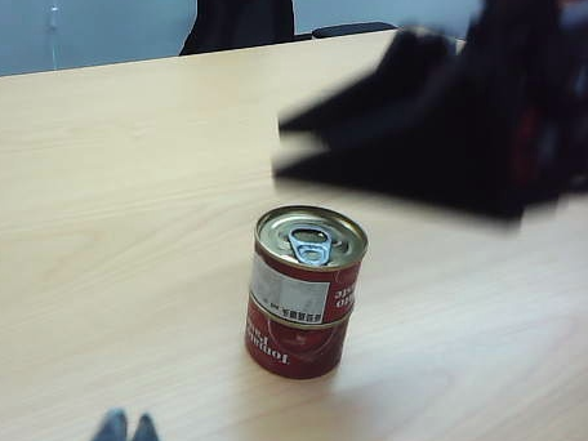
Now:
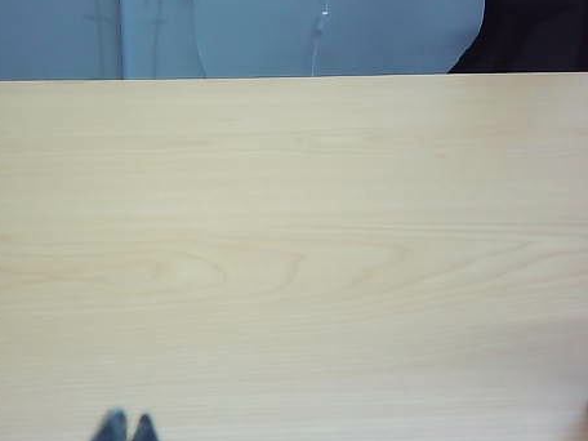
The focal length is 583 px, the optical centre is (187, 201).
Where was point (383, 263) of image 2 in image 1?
[77, 250]
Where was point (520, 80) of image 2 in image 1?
[209, 60]
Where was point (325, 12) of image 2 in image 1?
[54, 8]
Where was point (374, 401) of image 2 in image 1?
[57, 388]
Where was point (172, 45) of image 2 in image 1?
out of view
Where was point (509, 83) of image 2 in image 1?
[200, 63]
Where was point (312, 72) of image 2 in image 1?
[55, 69]
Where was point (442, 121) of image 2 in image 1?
[141, 105]
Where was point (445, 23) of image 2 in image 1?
[168, 12]
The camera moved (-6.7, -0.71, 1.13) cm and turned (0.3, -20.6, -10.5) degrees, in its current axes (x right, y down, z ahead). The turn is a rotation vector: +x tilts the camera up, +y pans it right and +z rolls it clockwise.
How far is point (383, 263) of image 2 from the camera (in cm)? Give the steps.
Same point in image 1: (77, 250)
Lens distortion: small
Corrected for the turn = (77, 250) rotated by (-0.3, 20.6, 10.5) degrees = (280, 251)
Disparity in x = 280 - 383 = -103 px
Pixels from centre = 280 - 187 = 93 px
Depth = (focal length * move right - pixels from centre * move ahead) / disparity = (583 * (-6.7) - 93 * 1.13) / (-103) = (-3906.1 - 105.09) / (-103) = -4011.19 / (-103) = 38.9 cm
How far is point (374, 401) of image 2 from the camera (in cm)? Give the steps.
Same point in image 1: (57, 388)
Lens distortion: small
Corrected for the turn = (57, 388) rotated by (-0.3, 20.6, 10.5) degrees = (236, 380)
Disparity in x = 236 - 374 = -138 px
Pixels from centre = 236 - 187 = 49 px
Depth = (focal length * move right - pixels from centre * move ahead) / disparity = (583 * (-6.7) - 49 * 1.13) / (-138) = (-3906.1 - 55.37) / (-138) = -3961.47 / (-138) = 28.7 cm
